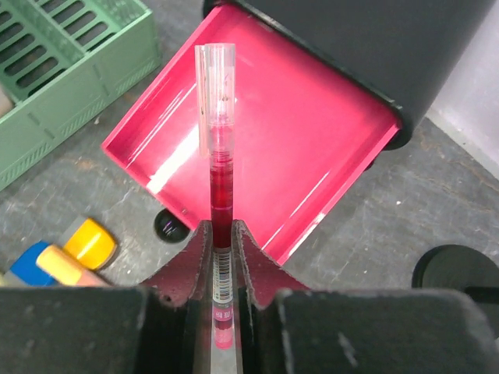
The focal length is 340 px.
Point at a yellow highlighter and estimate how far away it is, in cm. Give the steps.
Position in the image: (89, 245)
Edges: (69, 227), (108, 260)
Size in the image = √((108 − 69)² + (260 − 227)²) = 51 px
Real size ≈ 5.4 cm
Distance from the camera = focal length × real size / size in the image = 340 × 5.4 / 51 = 36.0 cm
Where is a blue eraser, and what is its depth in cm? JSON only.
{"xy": [25, 269], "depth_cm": 33.7}
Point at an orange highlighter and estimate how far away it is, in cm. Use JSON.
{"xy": [54, 261], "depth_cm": 32.7}
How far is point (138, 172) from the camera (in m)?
0.279
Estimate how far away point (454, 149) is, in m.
0.437
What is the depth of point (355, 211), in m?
0.404
